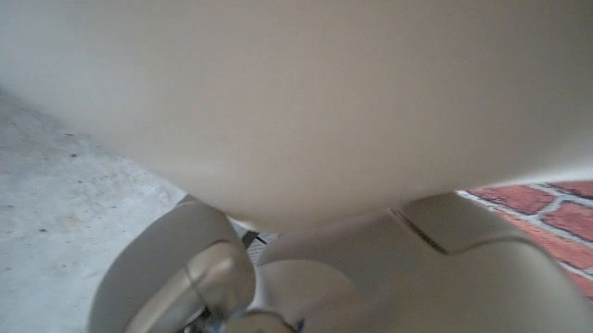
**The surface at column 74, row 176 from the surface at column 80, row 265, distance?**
28 centimetres

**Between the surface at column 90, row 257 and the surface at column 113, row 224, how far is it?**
11 centimetres

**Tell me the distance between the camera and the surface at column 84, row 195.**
58 centimetres

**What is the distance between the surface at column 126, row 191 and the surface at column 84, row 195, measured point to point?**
10 centimetres

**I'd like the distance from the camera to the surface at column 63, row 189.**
54 centimetres

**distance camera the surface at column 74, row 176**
55 centimetres

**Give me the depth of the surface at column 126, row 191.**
66 centimetres

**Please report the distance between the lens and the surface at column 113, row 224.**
67 centimetres

